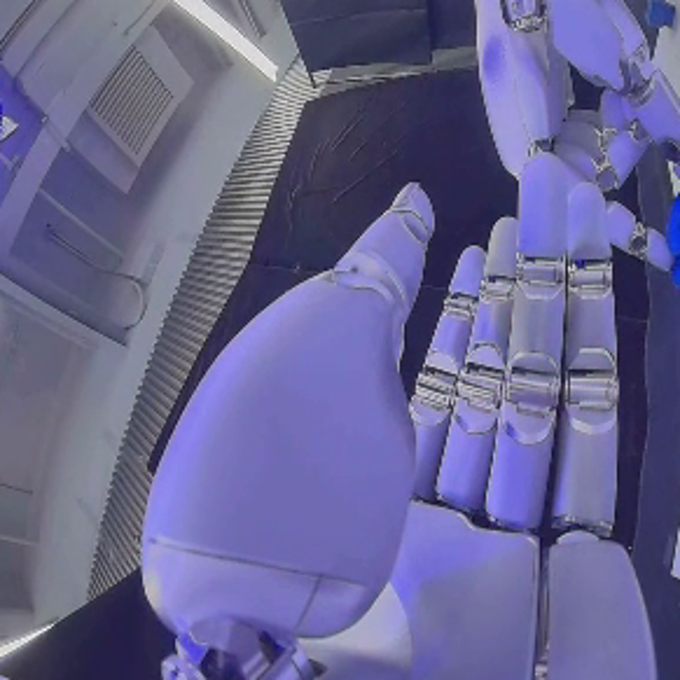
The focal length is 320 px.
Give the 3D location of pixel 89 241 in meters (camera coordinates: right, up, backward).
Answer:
(-1.395, 0.406, -1.437)

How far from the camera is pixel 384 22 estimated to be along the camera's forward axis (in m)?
0.998

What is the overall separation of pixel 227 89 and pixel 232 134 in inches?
19.46

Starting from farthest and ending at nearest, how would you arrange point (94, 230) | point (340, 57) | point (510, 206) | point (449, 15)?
point (94, 230) → point (340, 57) → point (449, 15) → point (510, 206)

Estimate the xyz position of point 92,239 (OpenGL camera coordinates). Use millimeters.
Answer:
(-1389, 418, -1447)

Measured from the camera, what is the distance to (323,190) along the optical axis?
1120 millimetres

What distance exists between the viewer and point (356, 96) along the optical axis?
1.207m

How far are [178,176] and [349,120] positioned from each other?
3.792 ft

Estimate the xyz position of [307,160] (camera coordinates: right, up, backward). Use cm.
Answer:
(-14.4, 59.2, -122.6)

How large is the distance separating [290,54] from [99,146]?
1.237m

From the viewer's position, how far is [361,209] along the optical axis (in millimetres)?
998

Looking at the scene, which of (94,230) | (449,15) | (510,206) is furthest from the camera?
(94,230)

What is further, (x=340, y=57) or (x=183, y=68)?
(x=183, y=68)

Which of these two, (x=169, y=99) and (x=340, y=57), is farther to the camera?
(x=169, y=99)

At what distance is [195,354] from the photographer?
124.6 cm

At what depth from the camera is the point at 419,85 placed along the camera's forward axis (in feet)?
3.444

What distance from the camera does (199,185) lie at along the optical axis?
1655 mm

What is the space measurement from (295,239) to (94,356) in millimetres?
1268

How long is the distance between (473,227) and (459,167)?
192 millimetres

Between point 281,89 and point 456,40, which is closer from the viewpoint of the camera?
point 456,40

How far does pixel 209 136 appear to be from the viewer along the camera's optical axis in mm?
1789

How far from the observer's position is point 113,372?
147.8 centimetres

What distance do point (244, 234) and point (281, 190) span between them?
0.724 ft
